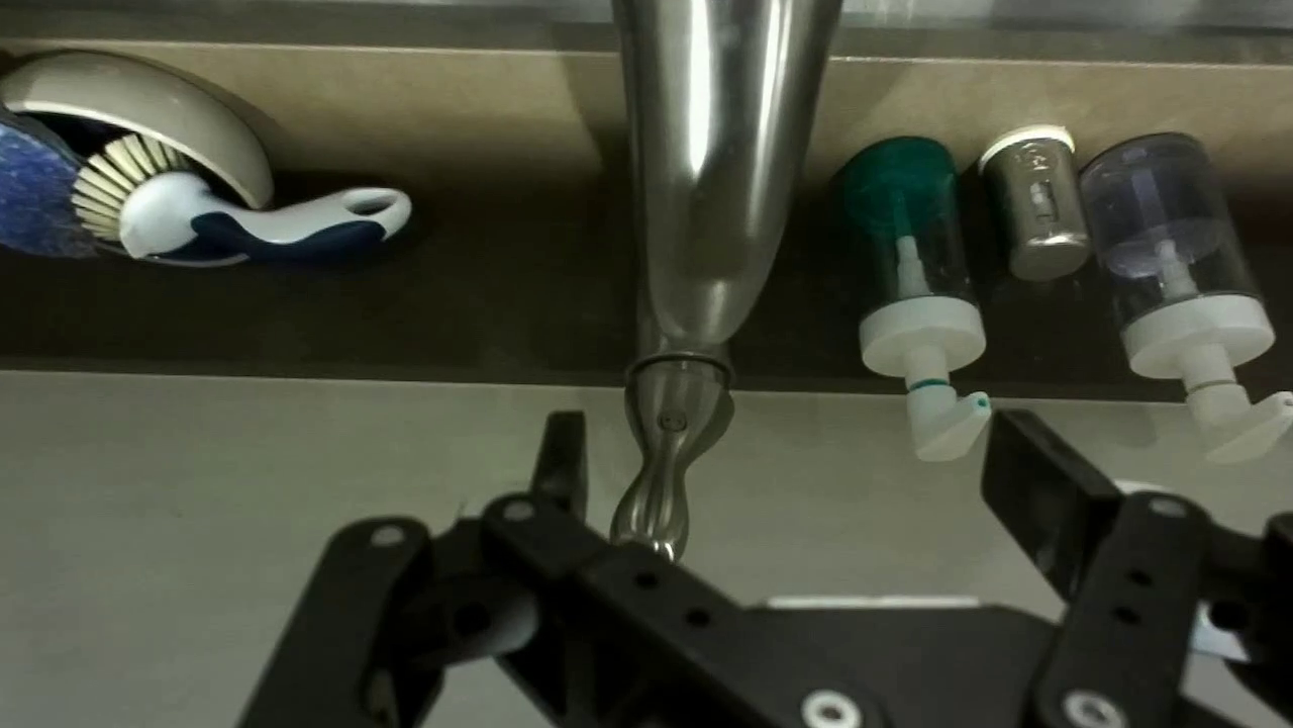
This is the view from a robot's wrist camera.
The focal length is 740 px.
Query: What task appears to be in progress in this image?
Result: Possibly reaching into a sink area; the exact task is unclear.
Query: Okay, and how long is the small metal canister at pixel (1036, 201)? In meters, please. Round it.
Result: 0.08 m
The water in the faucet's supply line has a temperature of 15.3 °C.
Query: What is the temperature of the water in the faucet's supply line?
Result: 15.3 °C
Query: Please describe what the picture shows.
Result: The picture shows a brushed-metal faucet between a white and dark blue brush in a beige holder on one side and two clear pump dispensers with a small metal canister on the other, with a dark gripper in the foreground.
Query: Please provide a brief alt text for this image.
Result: A black robotic gripper is positioned near a metal faucet, with a scrubbing brush and pump dispensers nearby.
